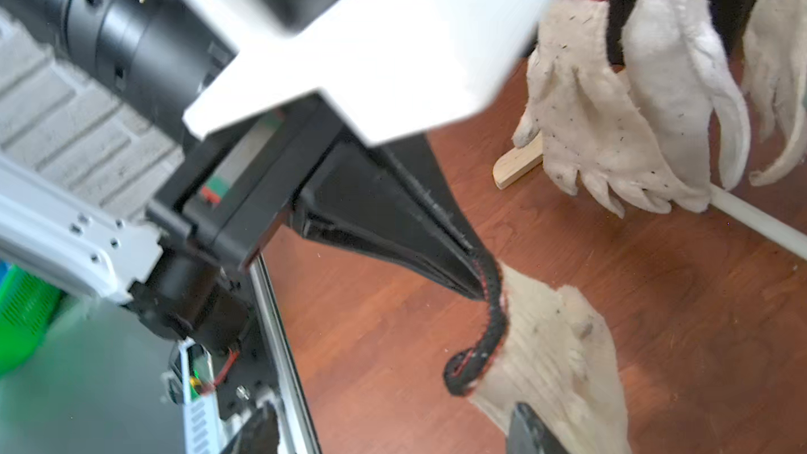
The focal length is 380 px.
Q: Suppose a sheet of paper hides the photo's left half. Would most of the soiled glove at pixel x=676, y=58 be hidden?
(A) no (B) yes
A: (A)
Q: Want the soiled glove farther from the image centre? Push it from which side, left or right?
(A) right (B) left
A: (B)
